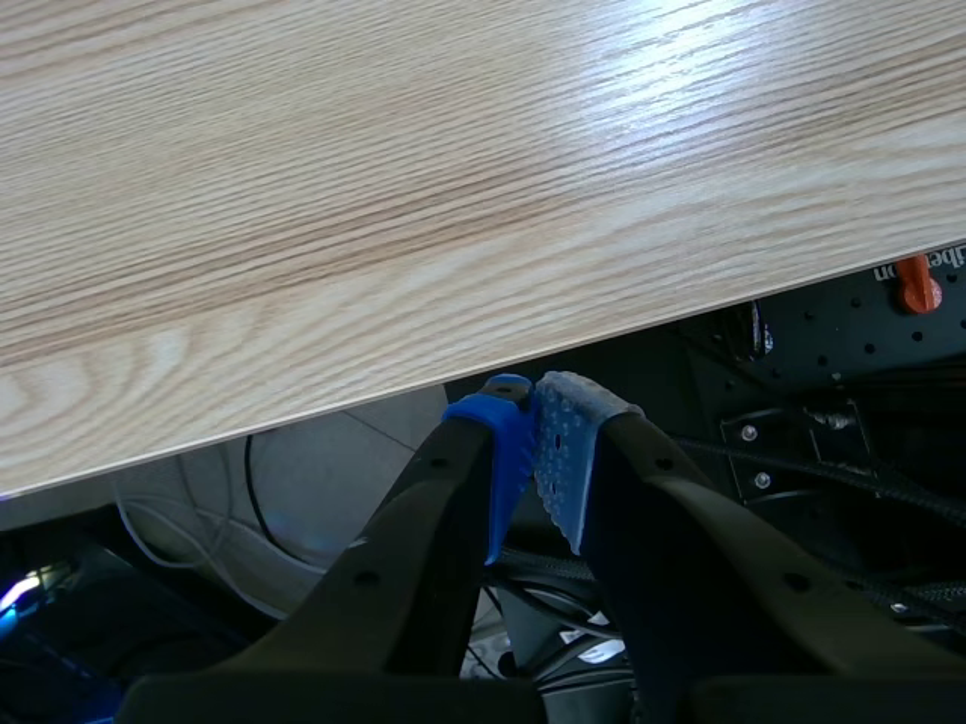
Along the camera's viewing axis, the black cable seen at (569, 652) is 36 cm out.
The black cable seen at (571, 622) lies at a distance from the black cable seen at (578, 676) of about 4 cm.
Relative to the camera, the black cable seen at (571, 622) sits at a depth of 34 cm.
